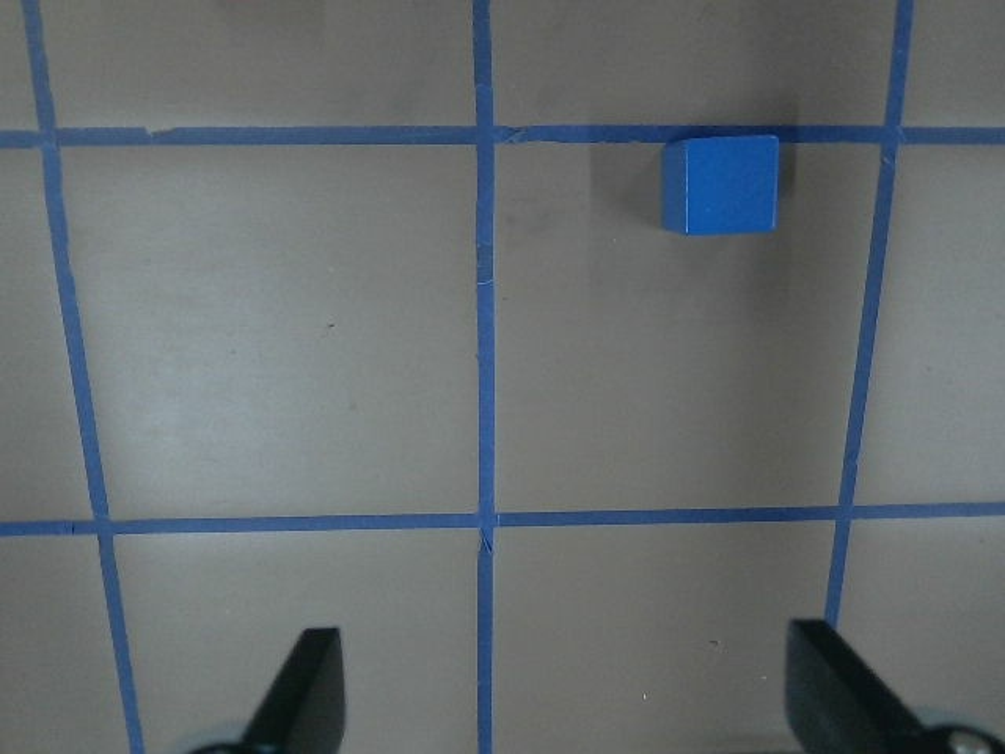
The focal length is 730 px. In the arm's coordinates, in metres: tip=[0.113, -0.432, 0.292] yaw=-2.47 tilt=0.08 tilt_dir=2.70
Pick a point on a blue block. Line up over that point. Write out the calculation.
Blue block: at (719, 181)
Going straight down, the gripper lands at: (508, 382)
Error right in the picture ~ 0.112 m
Error up in the picture ~ 0.114 m
Picture right, in the arm's axes = (cos(yaw), sin(yaw)) = (cos(-2.47), sin(-2.47)) = (-0.783, -0.622)
Picture up, in the arm's axes = (-sin(yaw), cos(yaw)) = (0.622, -0.783)
Move = error right * picture right + error up * picture up = 0.112 * (-0.783, -0.622) + 0.114 * (0.622, -0.783) = (-0.017, -0.159) m
New position = tip + move = (0.113, -0.432) + (-0.017, -0.159) = (0.096, -0.591) m
Length of the move = sqrt((-0.017)**2 + (-0.159)**2) = 0.160 m
Lined up to begin with (within 0.02 m)? 0.160 >= 0.02, so no
